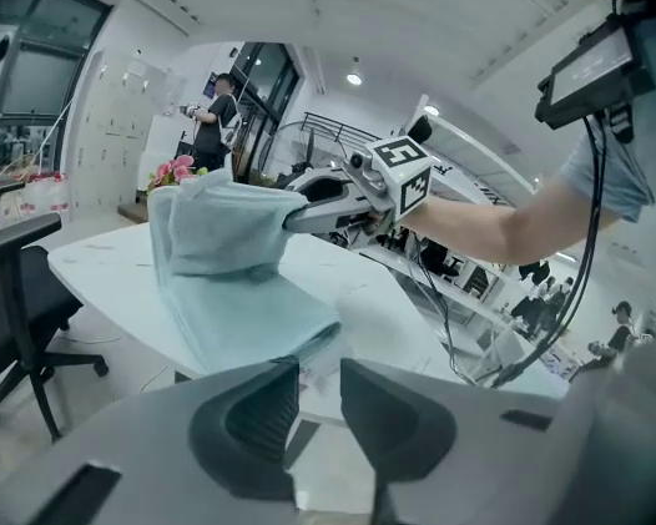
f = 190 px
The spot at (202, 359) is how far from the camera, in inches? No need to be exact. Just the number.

5

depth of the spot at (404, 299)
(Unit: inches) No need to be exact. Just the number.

21

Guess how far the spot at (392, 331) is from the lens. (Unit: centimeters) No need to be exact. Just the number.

34

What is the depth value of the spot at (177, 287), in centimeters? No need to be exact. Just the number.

19

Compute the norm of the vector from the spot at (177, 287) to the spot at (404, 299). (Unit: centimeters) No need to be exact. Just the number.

54

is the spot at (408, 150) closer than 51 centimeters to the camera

Yes.

